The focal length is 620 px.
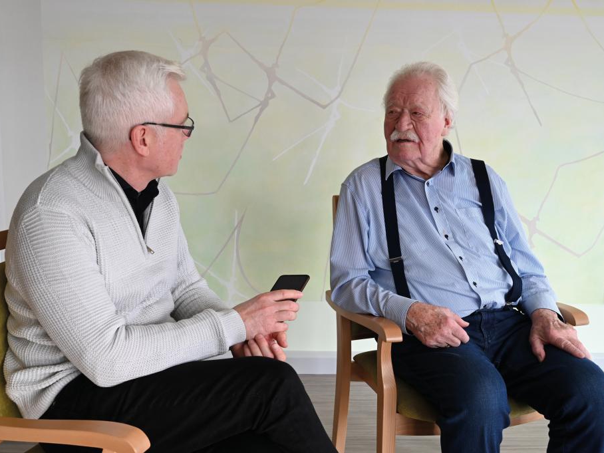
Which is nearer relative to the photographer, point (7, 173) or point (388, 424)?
point (388, 424)

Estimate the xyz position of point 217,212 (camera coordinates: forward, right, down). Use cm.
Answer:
(308, -42, -7)

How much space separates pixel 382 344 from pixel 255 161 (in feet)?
4.91

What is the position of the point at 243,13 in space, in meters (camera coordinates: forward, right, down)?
(2.95, -0.28, -1.01)

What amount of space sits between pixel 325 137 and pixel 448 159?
0.95 meters

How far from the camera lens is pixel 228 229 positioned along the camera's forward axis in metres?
3.09

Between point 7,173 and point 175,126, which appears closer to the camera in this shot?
point 175,126

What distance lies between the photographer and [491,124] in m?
3.08

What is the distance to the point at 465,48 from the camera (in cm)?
303

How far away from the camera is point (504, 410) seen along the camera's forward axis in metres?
1.71

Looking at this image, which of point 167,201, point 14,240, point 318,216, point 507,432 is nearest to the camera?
point 14,240

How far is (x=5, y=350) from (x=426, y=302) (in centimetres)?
126

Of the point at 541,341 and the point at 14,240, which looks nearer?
the point at 14,240

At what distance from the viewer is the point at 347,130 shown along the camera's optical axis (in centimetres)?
306

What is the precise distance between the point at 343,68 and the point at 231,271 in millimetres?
1145

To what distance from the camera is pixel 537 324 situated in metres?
1.96

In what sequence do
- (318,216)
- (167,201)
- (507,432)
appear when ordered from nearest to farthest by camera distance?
(167,201), (507,432), (318,216)

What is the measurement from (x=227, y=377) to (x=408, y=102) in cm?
123

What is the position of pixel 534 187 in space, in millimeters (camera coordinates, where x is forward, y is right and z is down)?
(3130, 1176, -199)

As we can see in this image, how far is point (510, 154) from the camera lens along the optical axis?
10.2 ft

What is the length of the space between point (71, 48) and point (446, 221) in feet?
6.41

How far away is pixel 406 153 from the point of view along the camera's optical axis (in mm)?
2143

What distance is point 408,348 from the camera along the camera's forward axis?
1940mm
